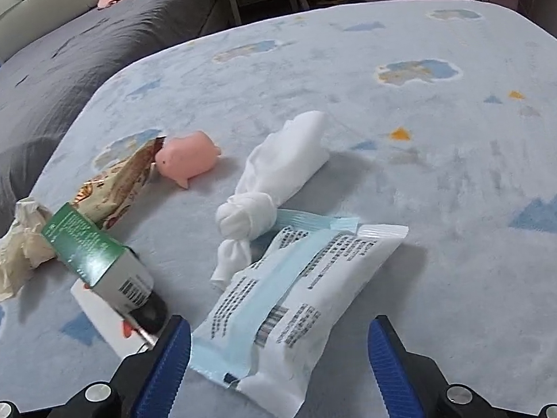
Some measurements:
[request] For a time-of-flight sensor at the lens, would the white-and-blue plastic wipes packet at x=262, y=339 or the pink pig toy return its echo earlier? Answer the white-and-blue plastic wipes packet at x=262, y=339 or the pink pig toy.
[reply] the white-and-blue plastic wipes packet
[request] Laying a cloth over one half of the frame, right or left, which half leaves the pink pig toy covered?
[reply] left
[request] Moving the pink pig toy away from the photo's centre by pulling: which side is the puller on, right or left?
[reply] left
